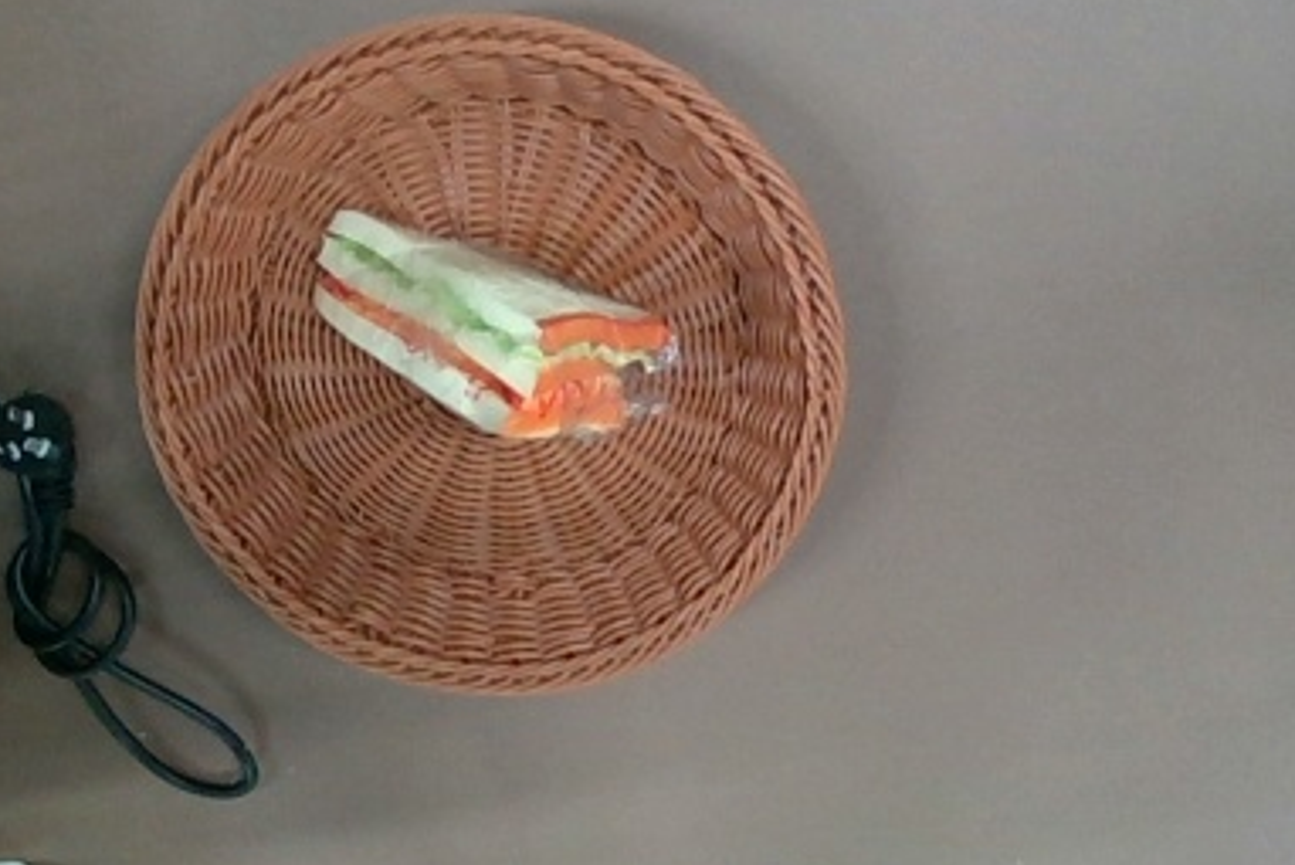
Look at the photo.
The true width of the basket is 11.5 in.
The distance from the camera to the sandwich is 19.2 in.
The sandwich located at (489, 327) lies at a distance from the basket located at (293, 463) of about 6.0 in.
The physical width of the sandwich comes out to 2.4 in.
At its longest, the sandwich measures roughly 5.7 in.
